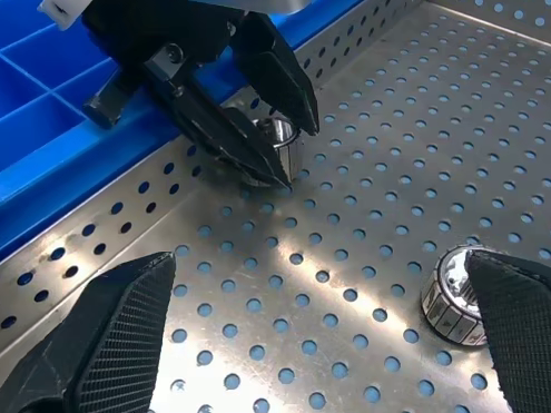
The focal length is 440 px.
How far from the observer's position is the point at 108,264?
0.706 feet

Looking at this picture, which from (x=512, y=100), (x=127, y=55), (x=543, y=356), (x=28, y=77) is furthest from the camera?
(x=512, y=100)

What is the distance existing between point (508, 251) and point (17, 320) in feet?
0.768

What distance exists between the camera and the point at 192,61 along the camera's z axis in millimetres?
179

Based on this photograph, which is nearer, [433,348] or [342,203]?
[433,348]

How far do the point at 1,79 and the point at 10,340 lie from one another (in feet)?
0.470

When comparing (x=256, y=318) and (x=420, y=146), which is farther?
(x=420, y=146)

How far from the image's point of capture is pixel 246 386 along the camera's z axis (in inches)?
7.10

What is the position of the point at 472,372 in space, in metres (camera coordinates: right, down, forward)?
(0.083, 0.070, 0.184)

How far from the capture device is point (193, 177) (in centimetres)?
23.6

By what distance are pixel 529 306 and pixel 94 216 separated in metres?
0.171

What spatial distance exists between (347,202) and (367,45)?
0.492ft

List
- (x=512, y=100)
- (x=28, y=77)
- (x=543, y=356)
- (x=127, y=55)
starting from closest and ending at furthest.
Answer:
(x=543, y=356) → (x=127, y=55) → (x=28, y=77) → (x=512, y=100)

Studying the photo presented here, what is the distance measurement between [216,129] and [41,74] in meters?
0.130

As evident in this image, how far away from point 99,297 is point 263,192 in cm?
17.5

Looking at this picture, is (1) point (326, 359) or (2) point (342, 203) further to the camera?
(2) point (342, 203)

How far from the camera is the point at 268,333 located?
0.639ft

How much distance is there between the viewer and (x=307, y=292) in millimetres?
208

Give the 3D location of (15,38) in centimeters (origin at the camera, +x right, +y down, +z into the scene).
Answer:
(-16.5, -10.6, 27.5)

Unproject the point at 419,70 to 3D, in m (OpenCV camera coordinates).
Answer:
(0.102, -0.097, 0.316)

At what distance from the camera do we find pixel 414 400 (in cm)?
17.7

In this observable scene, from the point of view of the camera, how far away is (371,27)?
1.051 feet

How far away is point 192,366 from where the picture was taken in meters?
0.185
